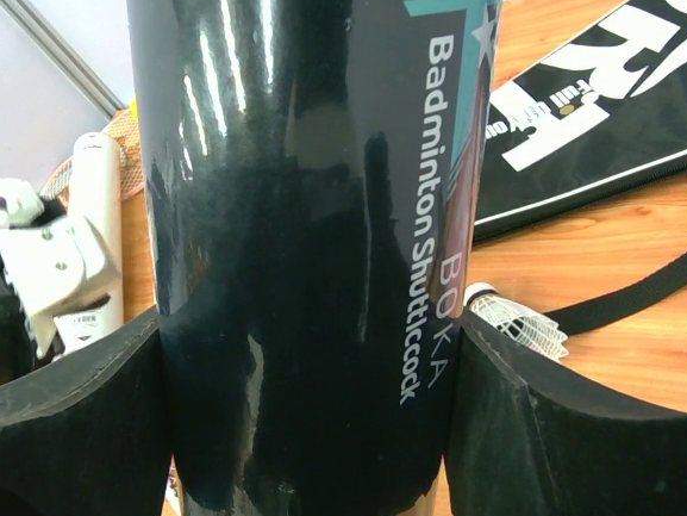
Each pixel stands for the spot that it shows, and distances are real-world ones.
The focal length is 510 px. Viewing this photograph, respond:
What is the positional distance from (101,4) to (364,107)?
0.907 metres

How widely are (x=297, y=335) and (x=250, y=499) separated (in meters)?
0.038

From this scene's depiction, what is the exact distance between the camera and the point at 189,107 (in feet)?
0.250

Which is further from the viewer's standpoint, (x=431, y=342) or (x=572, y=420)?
(x=431, y=342)

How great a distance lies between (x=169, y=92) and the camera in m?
0.077

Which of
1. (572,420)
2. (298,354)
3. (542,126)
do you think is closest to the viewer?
(572,420)

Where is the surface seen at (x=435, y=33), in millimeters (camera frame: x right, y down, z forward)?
(14, -33, 76)

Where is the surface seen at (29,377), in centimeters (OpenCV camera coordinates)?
(-5.4, 2.1, 8.5)

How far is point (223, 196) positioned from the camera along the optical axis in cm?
7.9

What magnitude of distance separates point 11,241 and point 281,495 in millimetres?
225

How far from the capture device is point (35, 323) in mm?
251

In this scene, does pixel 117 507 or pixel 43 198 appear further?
pixel 43 198

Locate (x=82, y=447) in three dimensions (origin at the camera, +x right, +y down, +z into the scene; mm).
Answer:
(-39, 28, 74)

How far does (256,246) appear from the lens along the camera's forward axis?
3.18 inches

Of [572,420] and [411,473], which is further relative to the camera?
[411,473]

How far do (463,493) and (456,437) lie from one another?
0.011 metres

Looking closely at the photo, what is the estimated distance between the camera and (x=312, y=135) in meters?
0.075

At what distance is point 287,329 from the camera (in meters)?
0.085

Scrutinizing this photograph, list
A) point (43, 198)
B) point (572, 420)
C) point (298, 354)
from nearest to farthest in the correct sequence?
point (572, 420) < point (298, 354) < point (43, 198)

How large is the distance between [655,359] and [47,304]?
1.135 feet

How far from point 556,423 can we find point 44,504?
6.7 cm

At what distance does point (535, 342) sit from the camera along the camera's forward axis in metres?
0.328

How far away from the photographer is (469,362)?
0.101m
